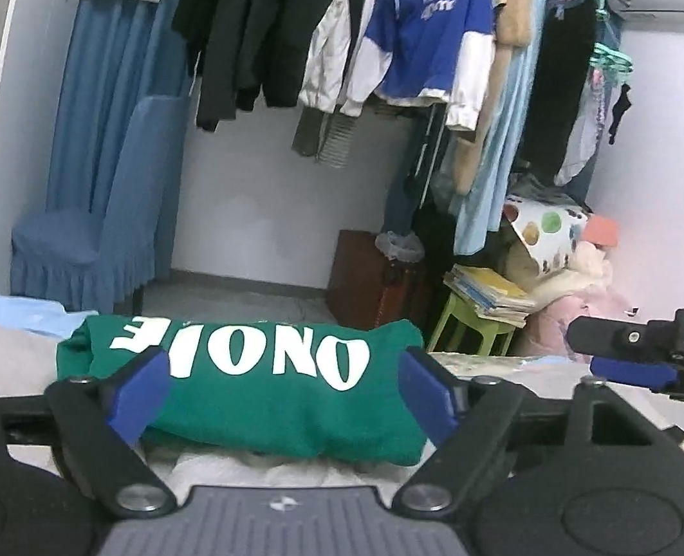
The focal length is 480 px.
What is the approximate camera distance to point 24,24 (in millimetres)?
1096

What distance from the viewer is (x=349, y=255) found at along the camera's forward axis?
251.8 centimetres

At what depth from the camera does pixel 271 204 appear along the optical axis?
8.036 ft

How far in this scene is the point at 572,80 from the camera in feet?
5.464

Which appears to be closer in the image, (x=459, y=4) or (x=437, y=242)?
(x=459, y=4)

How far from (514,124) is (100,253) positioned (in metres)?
1.521

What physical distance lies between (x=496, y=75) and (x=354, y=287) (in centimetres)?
127.0

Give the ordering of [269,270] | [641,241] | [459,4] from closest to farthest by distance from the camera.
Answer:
1. [459,4]
2. [641,241]
3. [269,270]

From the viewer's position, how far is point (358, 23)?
1661mm

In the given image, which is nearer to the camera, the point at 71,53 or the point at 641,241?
the point at 71,53

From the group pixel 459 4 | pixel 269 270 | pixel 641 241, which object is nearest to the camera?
pixel 459 4

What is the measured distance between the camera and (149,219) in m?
1.696

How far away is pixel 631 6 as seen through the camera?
6.628 ft

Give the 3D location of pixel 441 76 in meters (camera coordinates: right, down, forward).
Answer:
(0.333, -0.637, 1.446)

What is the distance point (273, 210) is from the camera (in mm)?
2467

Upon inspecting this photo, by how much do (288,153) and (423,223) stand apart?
752 millimetres

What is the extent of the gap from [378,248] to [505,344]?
751mm

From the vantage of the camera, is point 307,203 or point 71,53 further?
point 307,203

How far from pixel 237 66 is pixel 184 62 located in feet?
2.513

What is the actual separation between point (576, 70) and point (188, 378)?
1820 mm

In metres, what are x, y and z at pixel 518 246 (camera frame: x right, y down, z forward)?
(0.765, -0.125, 1.996)

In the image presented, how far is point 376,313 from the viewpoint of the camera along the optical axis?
2.236 metres

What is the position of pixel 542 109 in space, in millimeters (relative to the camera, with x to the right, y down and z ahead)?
(826, -662, 1766)
